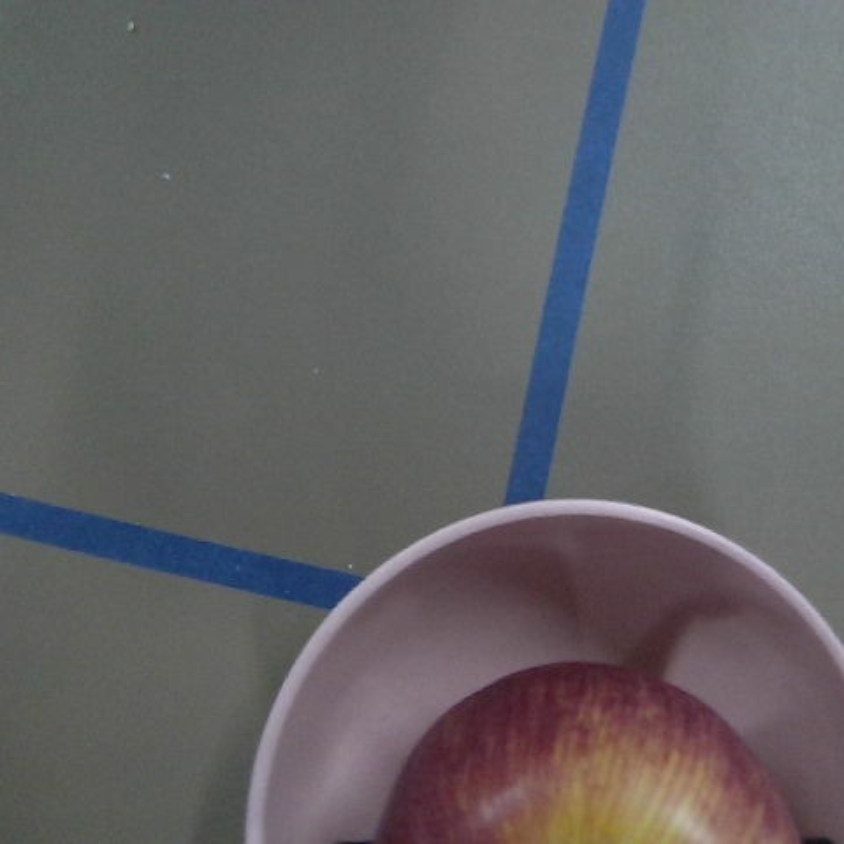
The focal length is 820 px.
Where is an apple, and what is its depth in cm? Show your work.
Location: (565, 751)
Edges: (412, 753), (751, 753)
Size in the image = 751 - 412 = 339 px
Physical size ≈ 6.3 cm
Distance from the camera = focal length * physical size / size in the image = 820 * 6.3 / 339 = 15.2 cm
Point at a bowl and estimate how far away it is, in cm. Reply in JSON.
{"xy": [517, 588], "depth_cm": 18.5}
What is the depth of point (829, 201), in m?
0.22
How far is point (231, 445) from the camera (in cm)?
20.8
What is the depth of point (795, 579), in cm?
21.1
